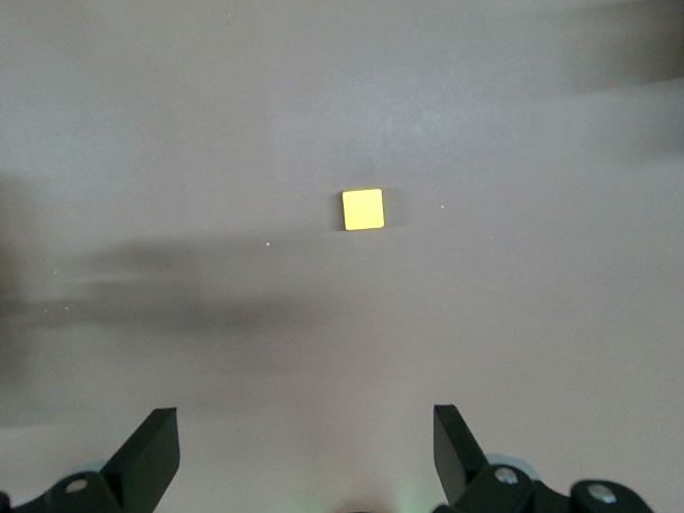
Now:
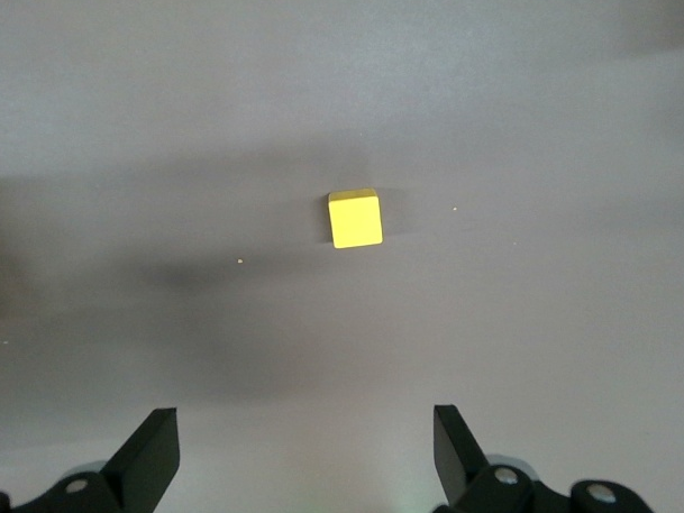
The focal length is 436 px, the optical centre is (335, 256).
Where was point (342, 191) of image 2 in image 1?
[352, 188]
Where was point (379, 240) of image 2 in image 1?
[380, 225]
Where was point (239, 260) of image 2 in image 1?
[267, 243]
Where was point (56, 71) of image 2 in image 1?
[140, 89]
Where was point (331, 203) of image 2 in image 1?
[344, 196]
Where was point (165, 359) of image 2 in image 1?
[197, 329]
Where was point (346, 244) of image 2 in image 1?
[355, 226]
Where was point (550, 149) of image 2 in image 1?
[517, 162]
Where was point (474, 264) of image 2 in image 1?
[458, 254]
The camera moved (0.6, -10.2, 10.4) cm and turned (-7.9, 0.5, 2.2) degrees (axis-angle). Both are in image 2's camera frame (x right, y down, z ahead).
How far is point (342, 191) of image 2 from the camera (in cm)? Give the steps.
In image 1: (352, 188)
Lens distortion: small
Corrected for the turn = (352, 188) rotated by (7.9, -0.5, -2.2) degrees = (345, 124)
Shift in y = 124 - 191 = -67 px
Pixels from centre = 124 - 256 = -132 px
Depth = (focal length * move down - pixels from centre * move ahead) / shift = (436 * (-10.2) - (-132) * 10.4) / (-67) = (-4447.2 - (-1372.8)) / (-67) = -3074.4 / (-67) = 45.9 cm
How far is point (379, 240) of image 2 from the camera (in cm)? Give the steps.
In image 1: (380, 225)
Lens distortion: small
Corrected for the turn = (380, 225) rotated by (7.9, -0.5, -2.2) degrees = (375, 162)
Shift in y = 162 - 240 = -78 px
Pixels from centre = 162 - 256 = -94 px
Depth = (focal length * move down - pixels from centre * move ahead) / shift = (436 * (-10.2) - (-94) * 10.4) / (-78) = (-4447.2 - (-977.6)) / (-78) = -3469.6 / (-78) = 44.5 cm
